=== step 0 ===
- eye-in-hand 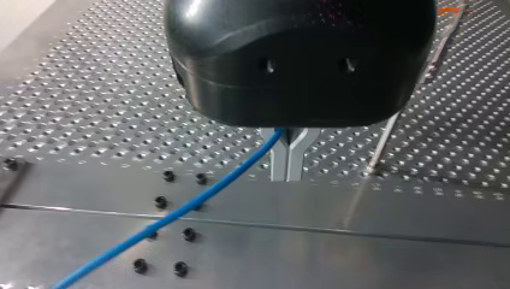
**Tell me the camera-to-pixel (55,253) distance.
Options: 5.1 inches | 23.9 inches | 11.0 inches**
11.0 inches

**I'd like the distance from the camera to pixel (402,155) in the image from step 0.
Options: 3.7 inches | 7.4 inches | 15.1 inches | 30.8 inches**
15.1 inches

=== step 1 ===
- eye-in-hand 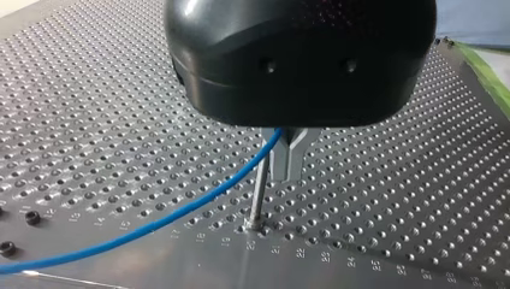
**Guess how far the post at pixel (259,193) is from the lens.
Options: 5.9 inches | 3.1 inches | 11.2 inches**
11.2 inches

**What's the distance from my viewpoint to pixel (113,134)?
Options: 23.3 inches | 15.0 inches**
15.0 inches

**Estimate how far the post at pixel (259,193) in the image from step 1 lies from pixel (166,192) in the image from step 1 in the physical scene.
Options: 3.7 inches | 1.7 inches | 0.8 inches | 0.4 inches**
3.7 inches

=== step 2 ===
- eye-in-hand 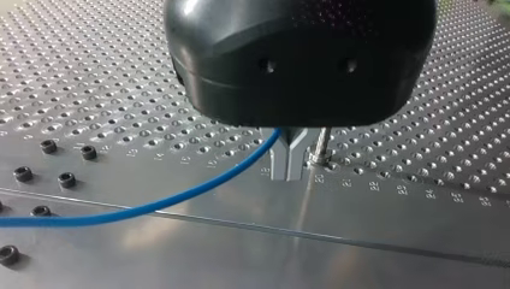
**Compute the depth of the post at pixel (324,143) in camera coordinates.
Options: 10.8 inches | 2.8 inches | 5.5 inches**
10.8 inches

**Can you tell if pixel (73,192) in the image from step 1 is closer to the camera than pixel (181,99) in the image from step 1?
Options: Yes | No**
Yes

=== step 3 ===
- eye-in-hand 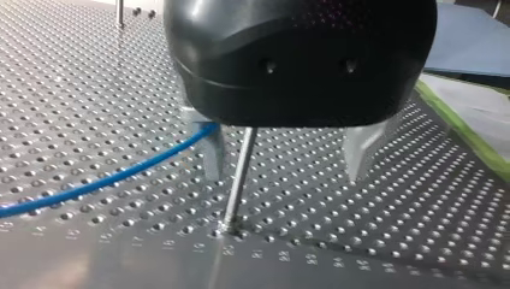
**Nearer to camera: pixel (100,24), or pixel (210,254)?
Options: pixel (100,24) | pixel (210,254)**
pixel (210,254)

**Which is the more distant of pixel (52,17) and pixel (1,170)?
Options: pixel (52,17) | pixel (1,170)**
pixel (52,17)

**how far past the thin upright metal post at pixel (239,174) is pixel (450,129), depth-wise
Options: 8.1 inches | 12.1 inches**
12.1 inches

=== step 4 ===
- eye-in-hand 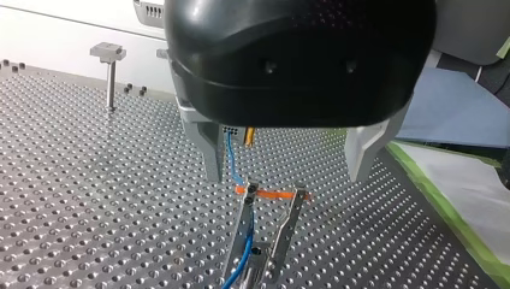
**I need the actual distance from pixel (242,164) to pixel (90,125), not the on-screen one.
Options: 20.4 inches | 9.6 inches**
9.6 inches

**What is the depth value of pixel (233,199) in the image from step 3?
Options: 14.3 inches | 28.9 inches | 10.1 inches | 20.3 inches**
10.1 inches

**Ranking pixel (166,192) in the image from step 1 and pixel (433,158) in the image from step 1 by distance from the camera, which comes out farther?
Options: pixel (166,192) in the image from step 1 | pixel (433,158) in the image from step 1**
pixel (433,158) in the image from step 1

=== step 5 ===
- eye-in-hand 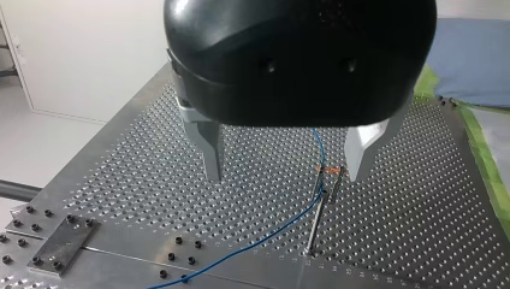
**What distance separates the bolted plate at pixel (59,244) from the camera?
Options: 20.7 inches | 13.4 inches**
20.7 inches

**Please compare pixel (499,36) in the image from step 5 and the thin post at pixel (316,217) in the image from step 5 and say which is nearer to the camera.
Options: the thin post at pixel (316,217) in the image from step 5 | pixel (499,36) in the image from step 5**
the thin post at pixel (316,217) in the image from step 5

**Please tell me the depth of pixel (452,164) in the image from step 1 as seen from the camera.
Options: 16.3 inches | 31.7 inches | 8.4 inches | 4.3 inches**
16.3 inches

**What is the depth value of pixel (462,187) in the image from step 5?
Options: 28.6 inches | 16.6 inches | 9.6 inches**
28.6 inches

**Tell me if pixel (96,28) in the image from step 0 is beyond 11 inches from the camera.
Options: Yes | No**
Yes

